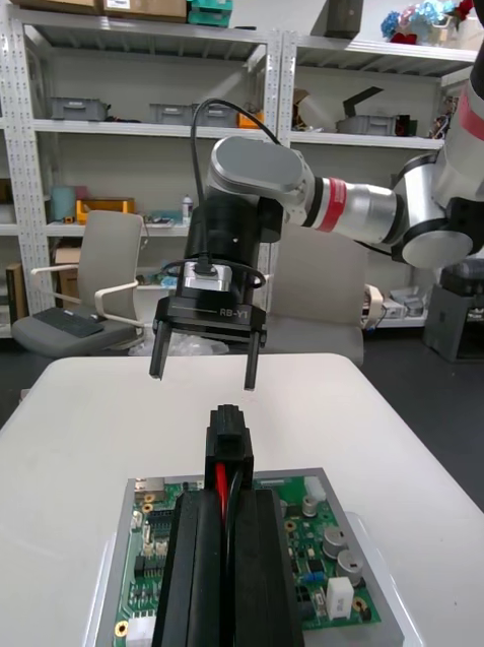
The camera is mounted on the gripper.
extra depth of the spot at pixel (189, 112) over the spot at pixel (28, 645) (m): 2.02
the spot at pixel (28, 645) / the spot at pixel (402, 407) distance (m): 2.17
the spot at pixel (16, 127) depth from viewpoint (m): 2.19
